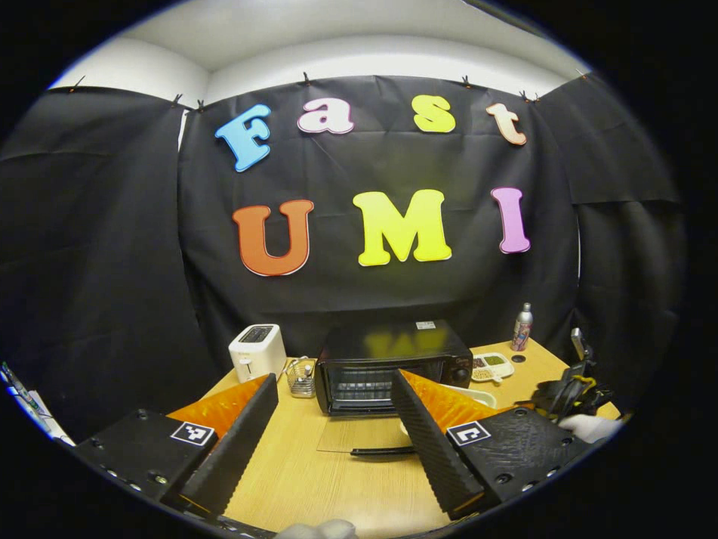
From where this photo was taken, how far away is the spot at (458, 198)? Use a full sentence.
The spot at (458, 198) sits 765 mm from the camera.
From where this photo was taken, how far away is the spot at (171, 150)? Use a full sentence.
The spot at (171, 150) sits 585 mm from the camera.
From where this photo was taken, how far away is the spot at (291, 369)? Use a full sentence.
The spot at (291, 369) sits 552 mm from the camera.
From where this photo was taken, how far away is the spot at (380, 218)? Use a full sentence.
The spot at (380, 218) sits 769 mm from the camera.
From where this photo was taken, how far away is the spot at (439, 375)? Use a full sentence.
The spot at (439, 375) sits 411 mm from the camera.
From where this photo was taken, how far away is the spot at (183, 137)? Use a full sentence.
The spot at (183, 137) sits 673 mm from the camera.
